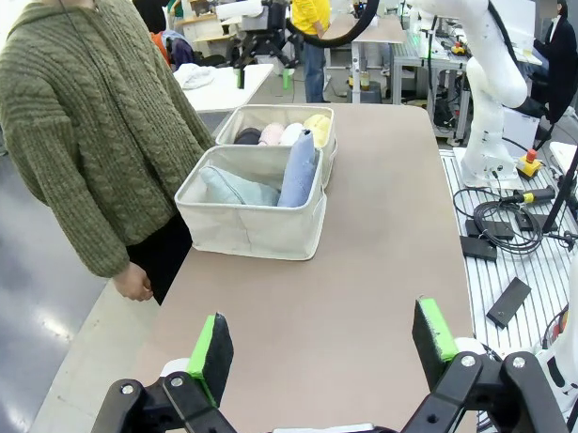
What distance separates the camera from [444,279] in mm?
670

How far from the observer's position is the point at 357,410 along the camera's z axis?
467 mm

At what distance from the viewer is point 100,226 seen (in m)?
0.552

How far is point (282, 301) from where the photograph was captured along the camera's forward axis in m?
0.631

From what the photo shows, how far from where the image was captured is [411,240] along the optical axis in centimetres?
75.4

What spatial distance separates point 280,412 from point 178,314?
262 millimetres

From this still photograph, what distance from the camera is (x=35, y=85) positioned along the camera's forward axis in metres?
0.425

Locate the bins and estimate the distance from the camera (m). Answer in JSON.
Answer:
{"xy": [248, 228], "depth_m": 0.679}

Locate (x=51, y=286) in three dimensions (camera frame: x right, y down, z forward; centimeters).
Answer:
(-144.1, 42.5, 168.8)

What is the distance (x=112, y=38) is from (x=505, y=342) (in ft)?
3.629

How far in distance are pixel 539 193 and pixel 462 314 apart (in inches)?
30.94

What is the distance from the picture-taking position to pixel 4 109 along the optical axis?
0.403 metres

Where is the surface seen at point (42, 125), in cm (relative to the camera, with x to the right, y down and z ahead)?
(-40.4, -15.3, 44.5)

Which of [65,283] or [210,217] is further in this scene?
[65,283]

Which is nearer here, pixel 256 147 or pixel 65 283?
pixel 256 147

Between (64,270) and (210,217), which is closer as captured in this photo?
(210,217)

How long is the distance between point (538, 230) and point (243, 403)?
102.9cm

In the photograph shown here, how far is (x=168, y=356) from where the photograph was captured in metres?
0.525
